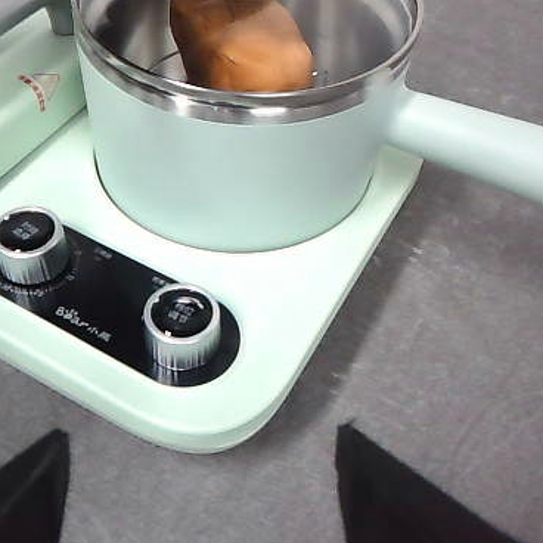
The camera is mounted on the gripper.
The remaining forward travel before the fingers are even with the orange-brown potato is 0.221 meters.
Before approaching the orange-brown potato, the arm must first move 0.018 meters to the right and 0.071 meters up.
